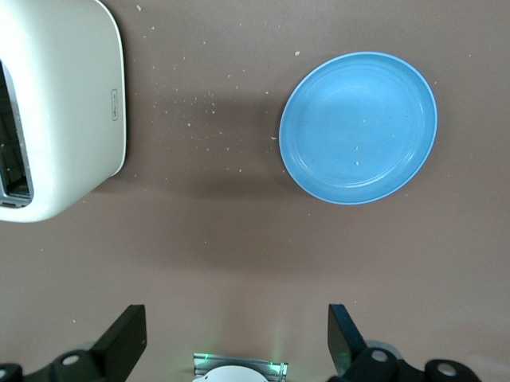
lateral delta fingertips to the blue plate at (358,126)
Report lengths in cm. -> 14.4 cm right
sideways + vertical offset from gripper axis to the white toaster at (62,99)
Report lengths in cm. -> 16.8 cm left, 13.9 cm up
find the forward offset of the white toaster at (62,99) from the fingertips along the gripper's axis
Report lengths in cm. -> 12.8 cm
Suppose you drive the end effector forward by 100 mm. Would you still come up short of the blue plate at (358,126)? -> yep
